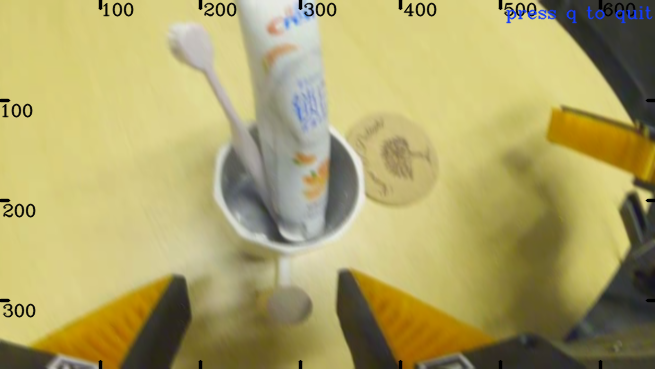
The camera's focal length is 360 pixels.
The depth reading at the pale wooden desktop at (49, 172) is twenty-three centimetres.
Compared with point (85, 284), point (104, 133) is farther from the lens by four centimetres.
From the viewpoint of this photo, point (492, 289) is thirty centimetres away.
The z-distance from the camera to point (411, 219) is thirty centimetres.
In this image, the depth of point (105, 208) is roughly twenty-four centimetres.
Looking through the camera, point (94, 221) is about twenty-three centimetres away.
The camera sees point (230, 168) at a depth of nineteen centimetres.
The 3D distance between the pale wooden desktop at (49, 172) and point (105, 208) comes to seven centimetres.
